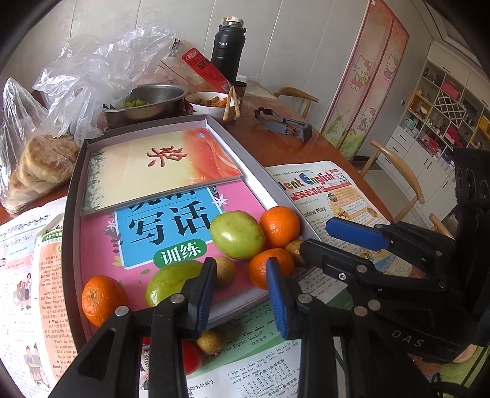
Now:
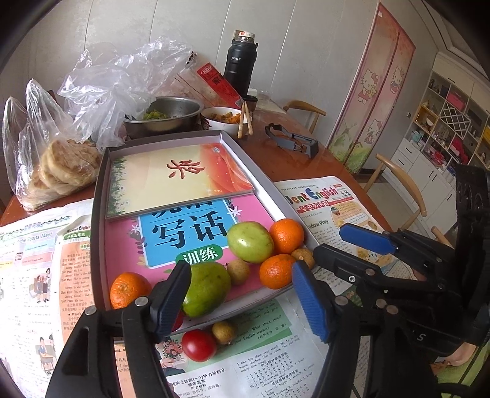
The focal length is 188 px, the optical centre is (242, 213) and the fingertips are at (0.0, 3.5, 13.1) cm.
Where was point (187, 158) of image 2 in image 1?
[168, 145]
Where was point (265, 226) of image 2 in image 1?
[253, 216]
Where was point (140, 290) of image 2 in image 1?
[110, 296]
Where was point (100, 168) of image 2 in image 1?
[76, 162]
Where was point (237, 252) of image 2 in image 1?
[221, 247]
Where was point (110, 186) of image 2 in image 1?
[87, 180]
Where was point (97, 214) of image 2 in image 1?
[72, 210]
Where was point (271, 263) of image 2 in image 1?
[262, 259]
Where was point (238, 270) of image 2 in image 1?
[221, 270]
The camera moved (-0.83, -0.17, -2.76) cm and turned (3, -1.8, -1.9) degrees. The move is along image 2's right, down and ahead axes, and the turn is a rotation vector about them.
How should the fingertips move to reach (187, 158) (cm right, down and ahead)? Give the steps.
Match in image 1: (168, 145)
Lens distortion: too large to triangulate
Estimated depth ≈ 28.8 cm
Right of the camera ≈ -9.0 cm
Down from the camera ≈ -9.0 cm
Offset = (right, down, depth) - fingertips = (-9.0, -9.0, 28.8) - (0.0, 3.5, 13.1) = (-9.0, -12.5, 15.7) cm
Would the fingertips close on that exact spot? no
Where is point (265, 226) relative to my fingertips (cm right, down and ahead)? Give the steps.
Match in image 1: (253, 216)
Lens distortion: small
With the camera's turn undone = (253, 216) rotated by (-3, 1.8, 1.9) degrees = (259, 226)
Parallax in x = 259 - 265 = -6 px, too small to triangulate
Estimated depth ≈ 23.6 cm
Right of the camera = (x - centre x) × depth / focal length = (265 - 242) × 23.6 / 188 = 2.9 cm
Down from the camera = (y - centre y) × depth / focal length = (226 - 213) × 23.6 / 188 = 1.6 cm
Offset = (right, down, depth) - fingertips = (2.9, 1.6, 23.6) - (0.0, 3.5, 13.1) = (2.9, -1.9, 10.5) cm
Would the fingertips close on that exact spot? no
